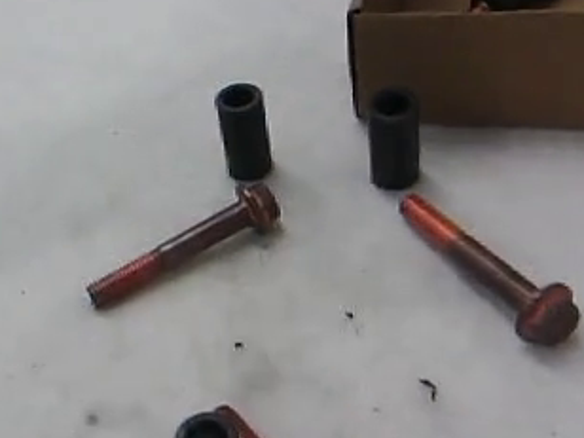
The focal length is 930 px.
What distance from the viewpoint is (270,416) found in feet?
0.88

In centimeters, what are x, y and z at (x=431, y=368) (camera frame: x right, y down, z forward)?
(4.1, 4.4, 27.5)

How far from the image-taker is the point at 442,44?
32.9 cm

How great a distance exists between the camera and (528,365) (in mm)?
274

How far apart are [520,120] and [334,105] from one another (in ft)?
0.22

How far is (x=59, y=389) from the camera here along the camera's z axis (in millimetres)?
279

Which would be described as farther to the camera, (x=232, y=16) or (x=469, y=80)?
(x=232, y=16)

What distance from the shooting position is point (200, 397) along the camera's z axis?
27.4 cm

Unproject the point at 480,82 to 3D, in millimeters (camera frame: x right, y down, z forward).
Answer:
(66, -48, 334)

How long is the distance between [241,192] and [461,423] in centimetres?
10.6

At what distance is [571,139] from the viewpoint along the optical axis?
1.101 feet

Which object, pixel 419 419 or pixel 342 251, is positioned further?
pixel 342 251

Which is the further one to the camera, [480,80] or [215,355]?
[480,80]

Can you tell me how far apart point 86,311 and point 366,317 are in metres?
0.09

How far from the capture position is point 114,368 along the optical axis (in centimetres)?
28.3

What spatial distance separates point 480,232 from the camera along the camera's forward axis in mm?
310

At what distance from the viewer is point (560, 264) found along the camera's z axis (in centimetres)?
29.8

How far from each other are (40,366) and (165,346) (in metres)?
0.04

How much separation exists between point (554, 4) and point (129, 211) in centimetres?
19.1

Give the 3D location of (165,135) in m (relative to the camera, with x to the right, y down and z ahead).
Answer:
(-0.049, -0.033, 0.358)

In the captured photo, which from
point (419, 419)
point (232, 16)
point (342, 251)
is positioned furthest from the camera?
point (232, 16)

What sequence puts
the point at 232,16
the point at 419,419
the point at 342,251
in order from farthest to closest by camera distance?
the point at 232,16 → the point at 342,251 → the point at 419,419

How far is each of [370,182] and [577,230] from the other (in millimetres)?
70
